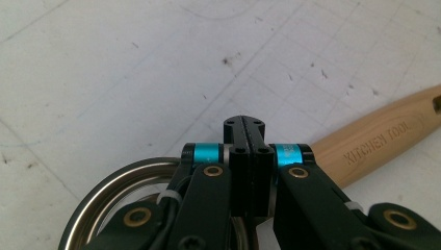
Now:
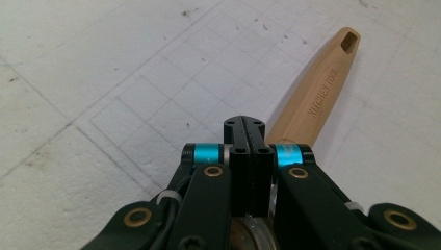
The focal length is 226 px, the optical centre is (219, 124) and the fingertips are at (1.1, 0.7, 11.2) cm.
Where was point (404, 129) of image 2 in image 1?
out of view
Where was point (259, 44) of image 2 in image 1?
[320, 99]
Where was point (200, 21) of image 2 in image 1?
[244, 70]
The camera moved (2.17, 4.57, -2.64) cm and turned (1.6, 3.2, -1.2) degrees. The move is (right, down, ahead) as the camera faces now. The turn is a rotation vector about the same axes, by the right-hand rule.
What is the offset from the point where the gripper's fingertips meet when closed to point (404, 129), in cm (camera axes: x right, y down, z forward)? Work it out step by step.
In image 1: out of view, so can't triangulate
Depth by eye ≈ 13.4 cm
Right of the camera = (x - centre x) × depth / focal length = (404 - 219) × 13.4 / 226 = 11.0 cm
Down from the camera = (y - centre y) × depth / focal length = (129 - 124) × 13.4 / 226 = 0.3 cm
From the fingertips = (right, down, depth) - fingertips = (11.0, 0.3, 13.4) - (1.1, 0.7, 11.2) = (9.9, -0.4, 2.2) cm
Is that point where the fingertips would close? no
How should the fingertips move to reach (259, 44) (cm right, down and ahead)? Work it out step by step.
In image 1: (320, 99)
Lens distortion: small
With the camera's turn undone = (320, 99) rotated by (-1.6, -3.2, 1.2) degrees = (305, 108)
Shift in y = 108 - 44 = 64 px
Pixels from centre = 108 - 124 = -16 px
Depth = (focal length × move down - pixels from centre × move ahead) / shift = (226 × 4.57 - (-16) × (-2.64)) / 64 = (1032.82 - 42.24) / 64 = 990.58 / 64 = 15.5 cm
Right of the camera = (x - centre x) × depth / focal length = (259 - 219) × 15.5 / 226 = 2.7 cm
Down from the camera = (y - centre y) × depth / focal length = (44 - 124) × 15.5 / 226 = -5.5 cm
From the fingertips = (right, down, depth) - fingertips = (2.7, -5.5, 15.5) - (1.1, 0.7, 11.2) = (1.6, -6.2, 4.3) cm
Is that point where the fingertips would close? no
